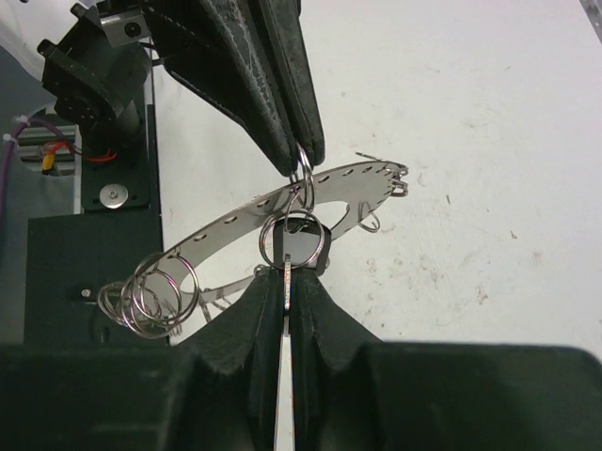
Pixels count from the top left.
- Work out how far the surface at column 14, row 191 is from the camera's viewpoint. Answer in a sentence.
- The camera is 17.0 inches from the surface at column 14, row 191.
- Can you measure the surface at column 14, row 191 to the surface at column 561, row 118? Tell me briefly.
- approx 28.3 inches
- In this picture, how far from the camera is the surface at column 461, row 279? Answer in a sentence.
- The depth is 18.9 inches.
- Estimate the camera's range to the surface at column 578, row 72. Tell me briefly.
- About 25.1 inches.
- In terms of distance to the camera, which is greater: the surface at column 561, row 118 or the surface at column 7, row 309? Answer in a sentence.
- The surface at column 561, row 118 is more distant.
